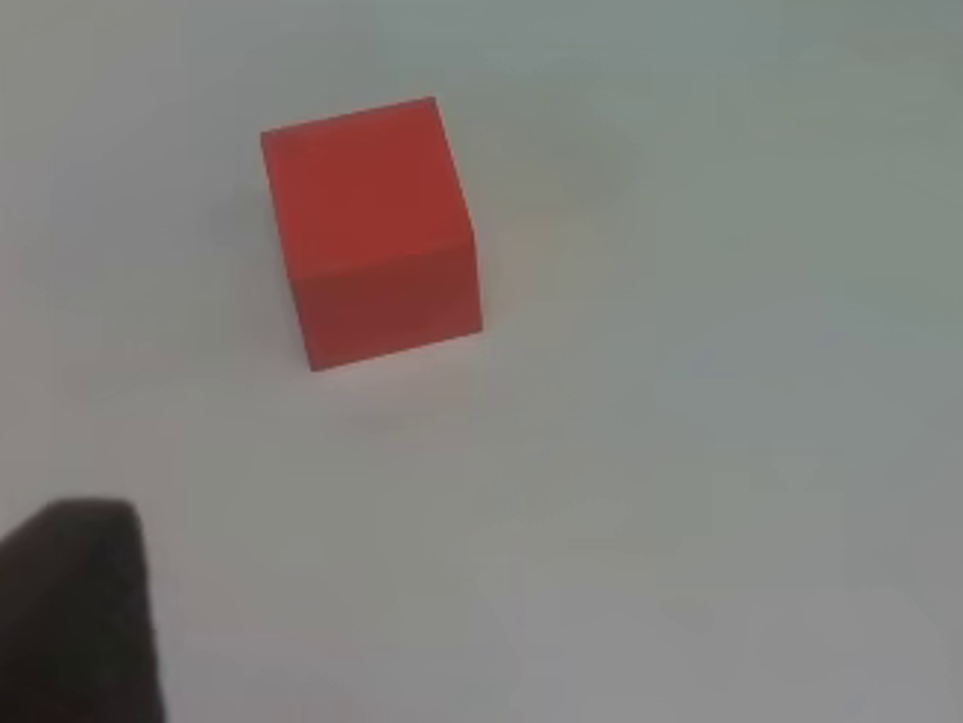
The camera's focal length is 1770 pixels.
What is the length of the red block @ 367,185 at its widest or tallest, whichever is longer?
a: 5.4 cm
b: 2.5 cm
a
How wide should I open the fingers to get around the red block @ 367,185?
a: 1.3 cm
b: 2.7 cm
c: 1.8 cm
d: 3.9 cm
d
